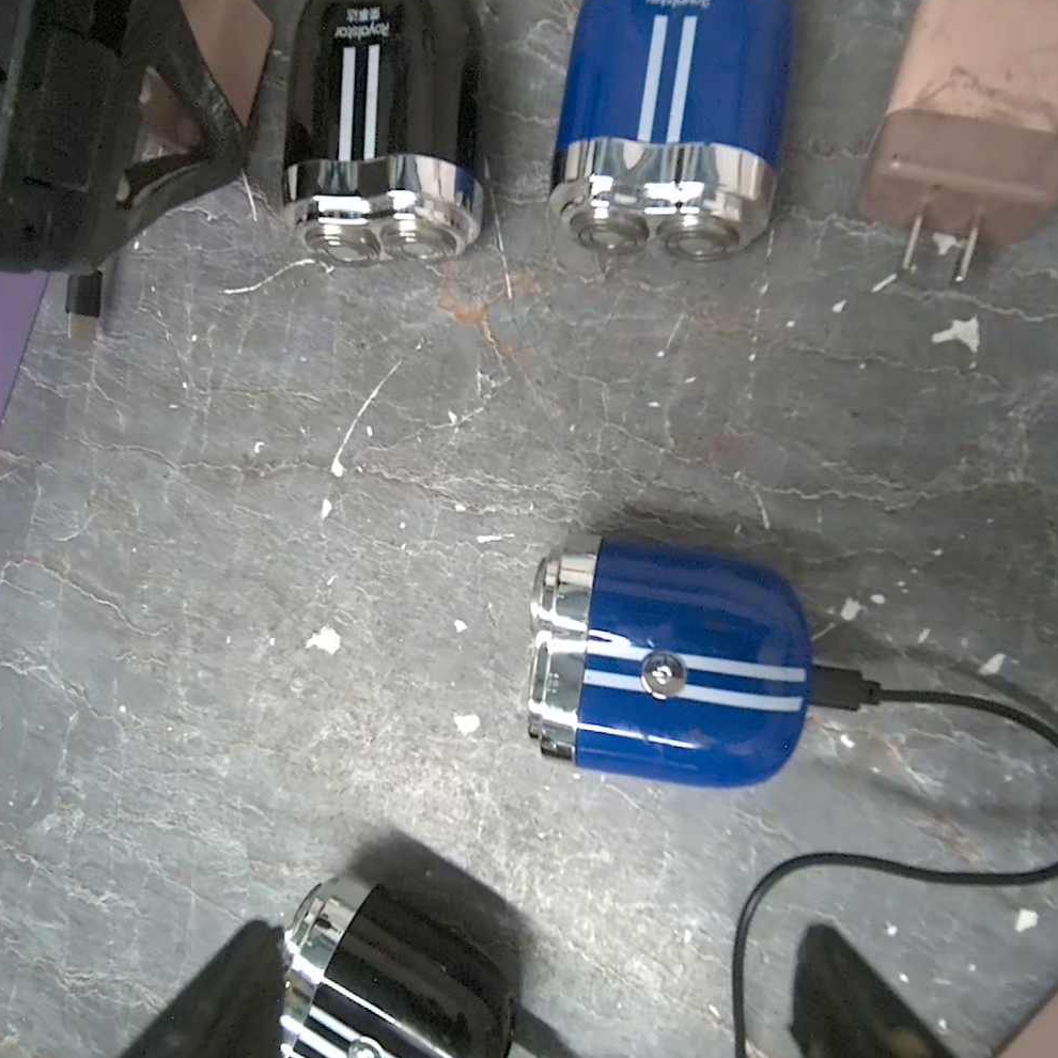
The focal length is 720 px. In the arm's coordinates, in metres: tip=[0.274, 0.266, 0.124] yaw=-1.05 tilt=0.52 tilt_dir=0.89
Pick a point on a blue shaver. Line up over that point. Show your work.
Blue shaver: pixel (669, 665)
Where the gripper would land: (621, 773)
Offset right in the picture ≈ 0.012 m
Offset up in the picture ≈ 0.027 m
Picture right, in the arm's axes = (cos(yaw), sin(yaw)) = (cos(-1.05), sin(-1.05)) = (0.498, -0.867)
Picture up, in the arm's axes = (-sin(yaw), cos(yaw)) = (0.867, 0.498)
Move = offset right × picture right + offset up × picture up = 0.012 × (0.498, -0.867) + 0.027 × (0.867, 0.498) = (0.029, 0.003) m
Target = tip + move = (0.274, 0.266) + (0.029, 0.003) = (0.303, 0.269) m
Length of the move = √(0.029² + 0.003²) = 0.029 m
Already lined up (within 0.02 m)? 0.029 ≥ 0.02, so no
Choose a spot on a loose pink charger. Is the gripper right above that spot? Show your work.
Loose pink charger: pixel (986, 114)
Where the gripper would land: (621, 773)
Offset right in the picture ≈ 0.082 m
Offset up in the picture ≈ 0.144 m
Picture right, in the arm's axes = (cos(yaw), sin(yaw)) = (cos(-1.05), sin(-1.05)) = (0.498, -0.867)
Picture up, in the arm's axes = (-sin(yaw), cos(yaw)) = (0.867, 0.498)
Move = offset right × picture right + offset up × picture up = 0.082 × (0.498, -0.867) + 0.144 × (0.867, 0.498) = (0.166, 0.001) m
Target = tip + move = (0.274, 0.266) + (0.166, 0.001) = (0.440, 0.267) m
Length of the move = √(0.166² + 0.001²) = 0.166 m
Lined up (within 0.02 m)? 0.166 ≥ 0.02, so no
